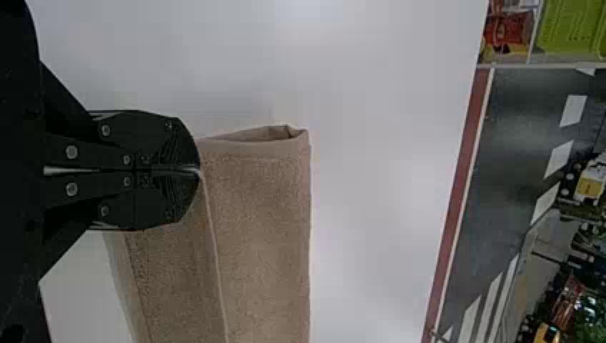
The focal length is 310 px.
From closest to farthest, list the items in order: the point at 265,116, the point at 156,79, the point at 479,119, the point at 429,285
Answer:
the point at 156,79, the point at 265,116, the point at 429,285, the point at 479,119

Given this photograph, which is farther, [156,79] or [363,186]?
[363,186]

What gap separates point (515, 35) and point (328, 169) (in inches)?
54.76

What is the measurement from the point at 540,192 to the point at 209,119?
6889mm

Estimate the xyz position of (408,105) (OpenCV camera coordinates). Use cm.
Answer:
(14.3, -8.9, 42.3)

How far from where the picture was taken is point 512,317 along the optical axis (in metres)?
6.52

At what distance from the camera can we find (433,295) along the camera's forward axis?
3.13 m

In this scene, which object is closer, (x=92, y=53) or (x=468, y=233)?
(x=92, y=53)

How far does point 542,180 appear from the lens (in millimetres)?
5349

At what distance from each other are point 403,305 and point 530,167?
5.14 m

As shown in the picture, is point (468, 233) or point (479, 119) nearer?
point (479, 119)

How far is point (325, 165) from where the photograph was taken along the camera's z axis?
34.4 cm

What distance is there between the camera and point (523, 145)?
400.5cm

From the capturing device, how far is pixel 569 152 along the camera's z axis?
6.55 meters

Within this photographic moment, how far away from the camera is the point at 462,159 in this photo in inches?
107.72

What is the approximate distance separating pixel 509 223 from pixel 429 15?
516.0 centimetres

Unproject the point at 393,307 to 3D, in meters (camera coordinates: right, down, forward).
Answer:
(0.165, 0.252, 0.563)

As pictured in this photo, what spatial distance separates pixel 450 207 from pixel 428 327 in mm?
1404

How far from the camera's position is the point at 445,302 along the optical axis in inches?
135.64

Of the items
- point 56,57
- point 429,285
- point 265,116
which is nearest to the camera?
point 56,57

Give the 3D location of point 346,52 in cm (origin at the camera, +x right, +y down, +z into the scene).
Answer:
(4.5, -12.2, 32.0)

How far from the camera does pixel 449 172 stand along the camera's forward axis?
1.848 feet

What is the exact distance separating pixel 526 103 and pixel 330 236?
168.86 inches
